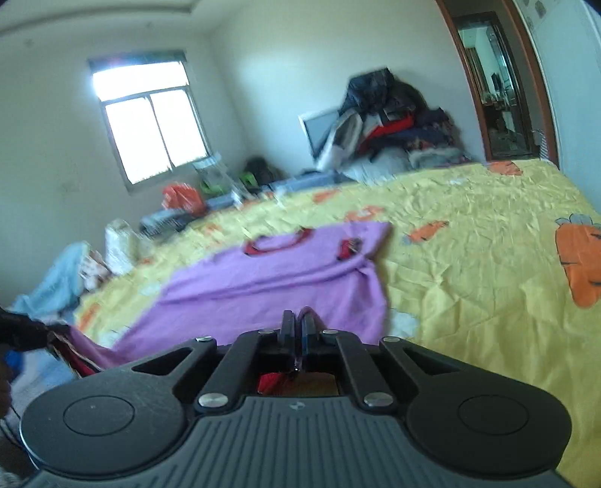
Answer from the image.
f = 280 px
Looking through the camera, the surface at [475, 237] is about 0.357 m away.
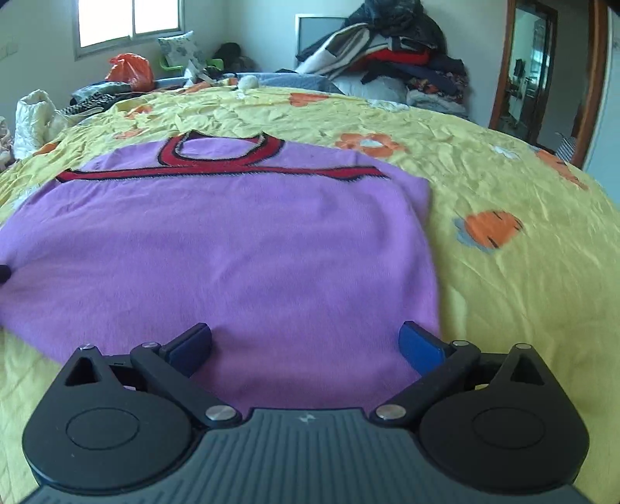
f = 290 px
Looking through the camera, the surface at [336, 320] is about 0.150 m away.
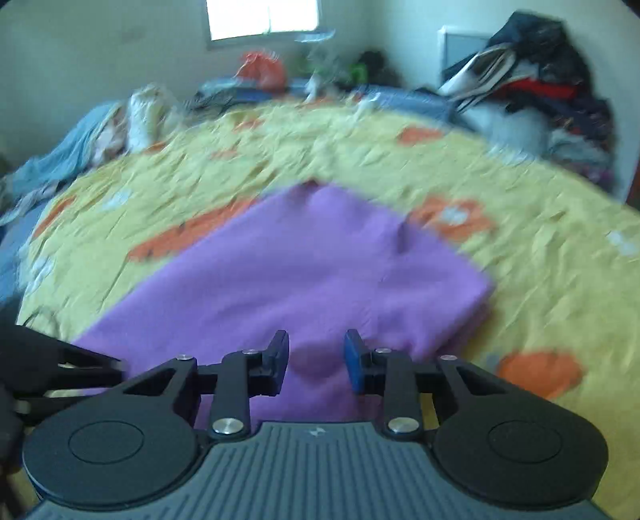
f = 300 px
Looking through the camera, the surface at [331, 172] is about 0.421 m away.
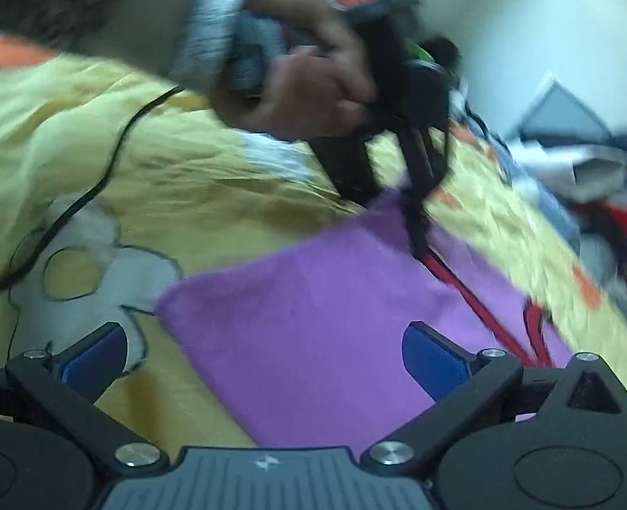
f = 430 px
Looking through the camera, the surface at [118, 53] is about 0.183 m away.
